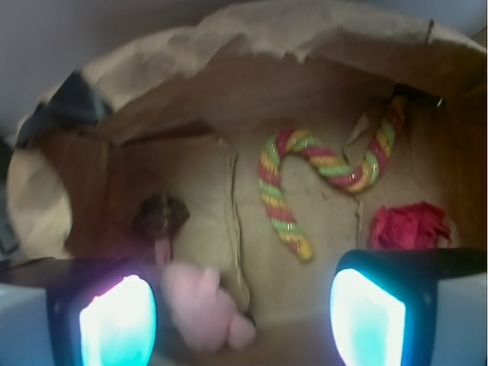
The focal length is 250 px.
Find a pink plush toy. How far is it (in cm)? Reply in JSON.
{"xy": [202, 305], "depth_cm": 16.1}
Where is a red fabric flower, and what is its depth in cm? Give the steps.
Pixel: (409, 226)
Edges: (371, 225), (446, 225)
Size in the image = 446 - 371 = 75 px
Actual size ≈ 5.0 cm
Depth = focal length · actual size / size in the image = 250 · 5.0 / 75 = 16.7 cm
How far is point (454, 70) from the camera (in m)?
0.123
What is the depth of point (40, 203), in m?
0.100
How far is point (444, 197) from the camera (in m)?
0.193
